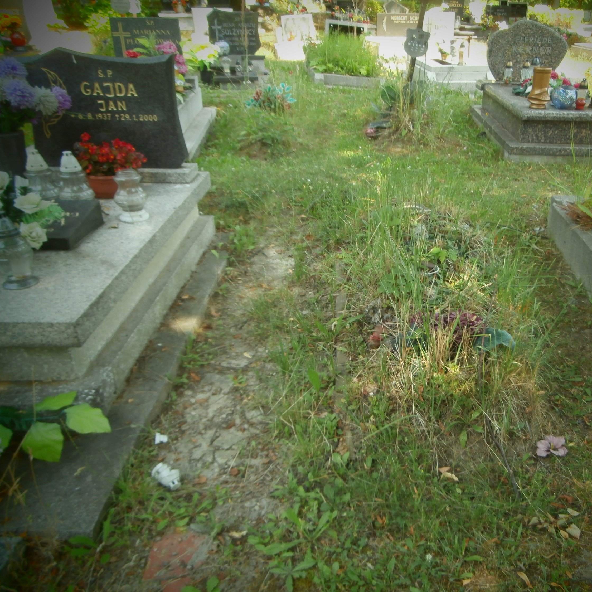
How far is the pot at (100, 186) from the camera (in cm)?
257.0
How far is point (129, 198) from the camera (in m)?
2.253
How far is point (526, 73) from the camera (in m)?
5.972
